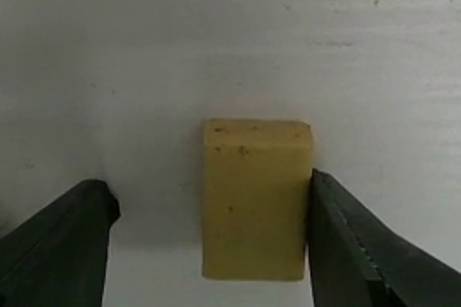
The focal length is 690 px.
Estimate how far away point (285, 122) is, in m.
0.143
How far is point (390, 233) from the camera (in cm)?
10.5
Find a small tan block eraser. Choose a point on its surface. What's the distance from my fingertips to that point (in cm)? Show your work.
Where the fingertips would meet: at (206, 190), depth ≈ 14.9 cm
Small tan block eraser: at (257, 198), depth ≈ 14.0 cm
Ahead = object depth - fingertip depth = 14.0 - 14.9 = -0.9 cm
Right of the fingertips ≈ 1.1 cm
Down from the fingertips ≈ 0.1 cm
Distance = √(ahead² + right² + down²) = √((-0.9)² + 1.1² + 0.1²) = 1.4 cm
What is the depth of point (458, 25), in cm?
13.5
